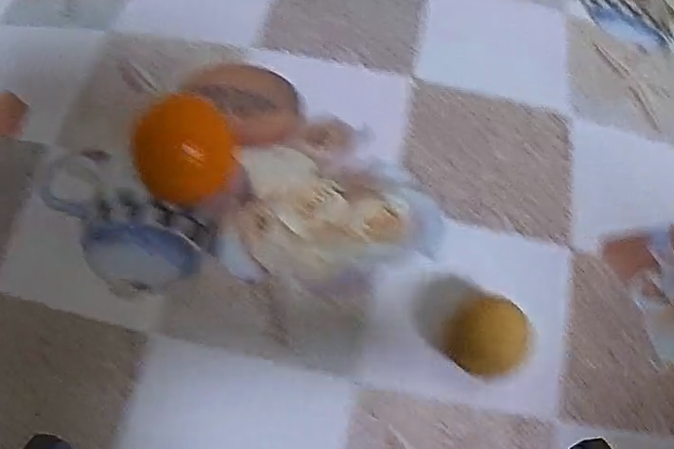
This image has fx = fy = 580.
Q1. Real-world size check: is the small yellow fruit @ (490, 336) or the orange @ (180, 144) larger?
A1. orange

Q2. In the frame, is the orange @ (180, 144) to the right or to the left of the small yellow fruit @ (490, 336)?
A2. left

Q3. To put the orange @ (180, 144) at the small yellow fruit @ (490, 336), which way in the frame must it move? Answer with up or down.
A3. down

